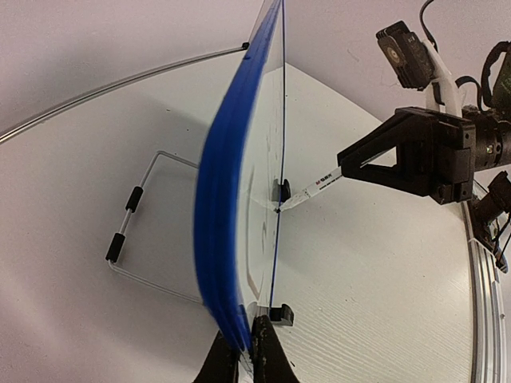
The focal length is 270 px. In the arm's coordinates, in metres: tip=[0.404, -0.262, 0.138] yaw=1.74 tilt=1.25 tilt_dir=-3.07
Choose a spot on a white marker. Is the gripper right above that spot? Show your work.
White marker: at (325, 181)
Spot straight below the gripper: (198, 365)
Error right in the image ≈ 0.076 m
Error up in the image ≈ 0.132 m
Image right, in the arm's axes = (cos(yaw), sin(yaw)) = (cos(1.74), sin(1.74)) = (-0.168, 0.986)
Image up, in the arm's axes = (-sin(yaw), cos(yaw)) = (-0.986, -0.168)
Move = error right * image right + error up * image up = 0.076 * (-0.168, 0.986) + 0.132 * (-0.986, -0.168) = (-0.143, 0.053) m
Target = tip + move = (0.404, -0.262) + (-0.143, 0.053) = (0.261, -0.209) m
Length of the move = sqrt((-0.143)^2 + 0.053^2) = 0.153 m
Lined up (within 0.02 m)? 0.153 >= 0.02, so no
